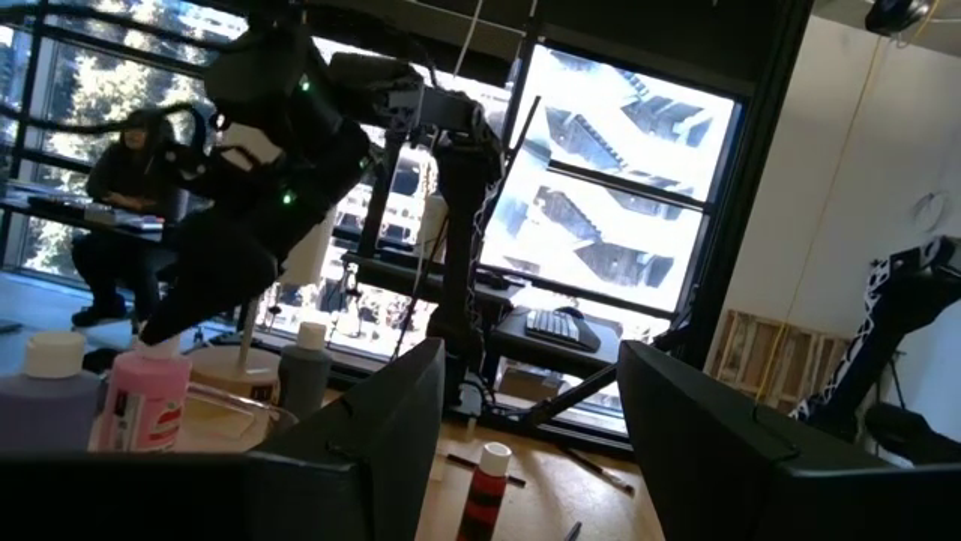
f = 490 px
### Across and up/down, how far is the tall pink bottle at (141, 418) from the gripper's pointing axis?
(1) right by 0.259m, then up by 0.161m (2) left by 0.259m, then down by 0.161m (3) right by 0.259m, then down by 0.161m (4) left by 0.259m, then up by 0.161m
2

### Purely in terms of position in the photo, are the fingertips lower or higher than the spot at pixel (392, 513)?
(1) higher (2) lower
1

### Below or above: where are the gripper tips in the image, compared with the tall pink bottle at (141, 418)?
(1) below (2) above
2

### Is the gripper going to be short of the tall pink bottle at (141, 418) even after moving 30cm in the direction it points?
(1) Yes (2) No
2

